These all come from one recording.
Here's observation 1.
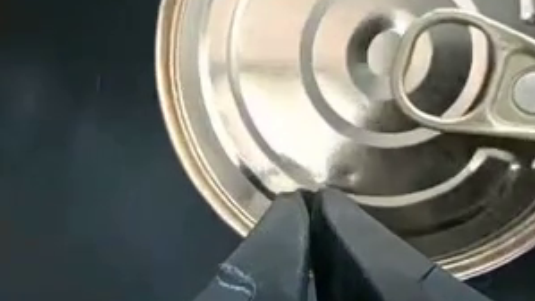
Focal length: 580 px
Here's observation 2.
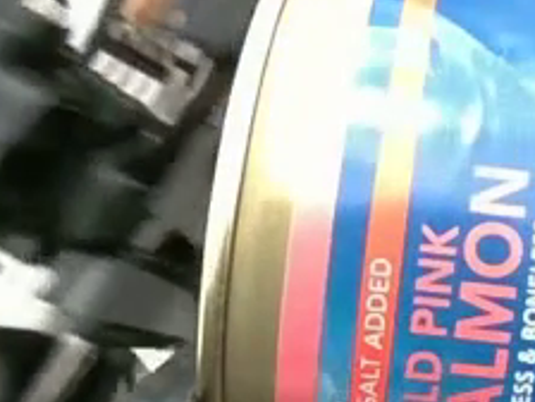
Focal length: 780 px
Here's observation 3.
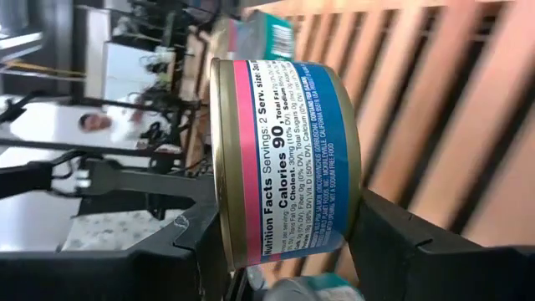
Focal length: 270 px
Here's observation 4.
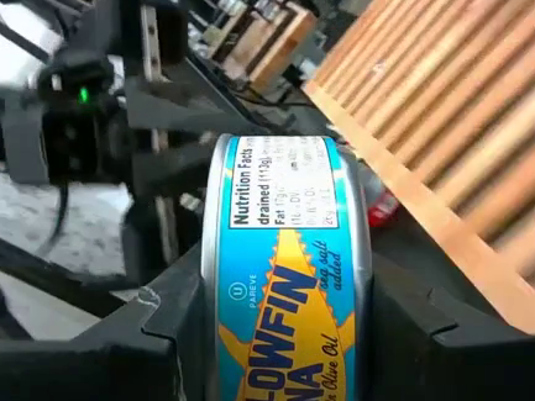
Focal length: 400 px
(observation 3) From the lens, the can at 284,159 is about 7.7cm away.
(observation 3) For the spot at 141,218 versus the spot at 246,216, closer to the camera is the spot at 246,216.
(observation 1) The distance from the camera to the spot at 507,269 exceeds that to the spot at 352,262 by 6.3cm.
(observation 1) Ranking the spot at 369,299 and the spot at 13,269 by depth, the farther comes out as the spot at 13,269.
